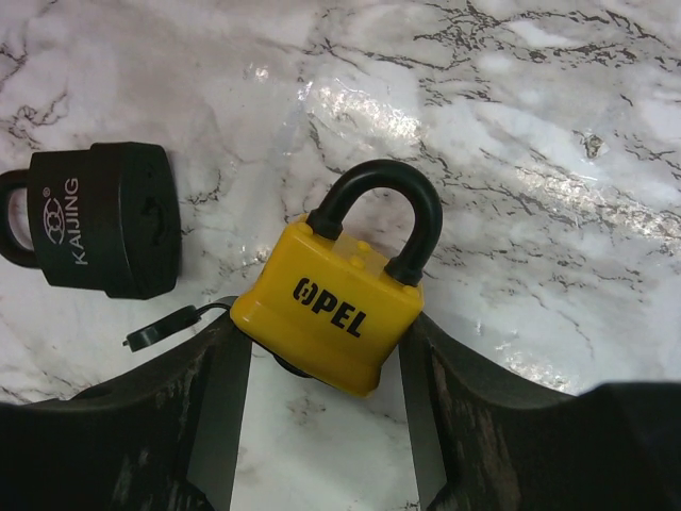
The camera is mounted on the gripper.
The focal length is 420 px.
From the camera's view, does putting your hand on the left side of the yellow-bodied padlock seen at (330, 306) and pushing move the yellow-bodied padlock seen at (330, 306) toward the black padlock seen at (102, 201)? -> no
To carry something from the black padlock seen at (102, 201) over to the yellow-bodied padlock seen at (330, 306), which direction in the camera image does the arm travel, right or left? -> right
